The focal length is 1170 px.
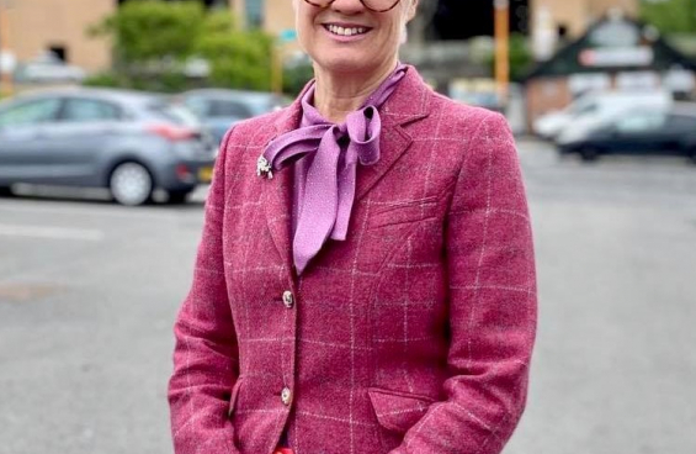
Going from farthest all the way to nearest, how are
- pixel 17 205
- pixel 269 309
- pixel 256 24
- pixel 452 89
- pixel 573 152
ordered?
pixel 256 24, pixel 452 89, pixel 573 152, pixel 17 205, pixel 269 309

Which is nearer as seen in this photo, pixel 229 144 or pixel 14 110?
pixel 229 144

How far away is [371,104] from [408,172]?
0.15 meters

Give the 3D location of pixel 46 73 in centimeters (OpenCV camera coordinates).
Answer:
(-1546, -786, 6084)

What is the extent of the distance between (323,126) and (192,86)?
48.2 meters

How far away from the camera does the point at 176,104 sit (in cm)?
1808

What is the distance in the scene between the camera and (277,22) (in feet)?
200

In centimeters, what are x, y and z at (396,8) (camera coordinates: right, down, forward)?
(8, -38, 203)

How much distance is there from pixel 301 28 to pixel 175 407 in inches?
28.8

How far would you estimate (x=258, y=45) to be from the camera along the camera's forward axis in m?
48.0

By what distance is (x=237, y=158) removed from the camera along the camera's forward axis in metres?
2.18

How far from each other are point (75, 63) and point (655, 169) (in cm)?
4829

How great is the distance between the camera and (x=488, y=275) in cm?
191

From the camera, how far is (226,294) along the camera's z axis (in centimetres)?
221

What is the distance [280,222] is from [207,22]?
48975mm

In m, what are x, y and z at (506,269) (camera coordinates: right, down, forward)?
(0.26, 0.07, 1.92)

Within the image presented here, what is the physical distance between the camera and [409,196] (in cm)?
194

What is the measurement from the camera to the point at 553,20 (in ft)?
239

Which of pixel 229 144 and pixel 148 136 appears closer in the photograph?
pixel 229 144

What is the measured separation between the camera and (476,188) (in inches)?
75.9

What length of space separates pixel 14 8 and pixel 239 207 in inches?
2805

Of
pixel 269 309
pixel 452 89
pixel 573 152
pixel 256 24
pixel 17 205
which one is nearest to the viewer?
pixel 269 309

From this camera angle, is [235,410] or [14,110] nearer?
[235,410]
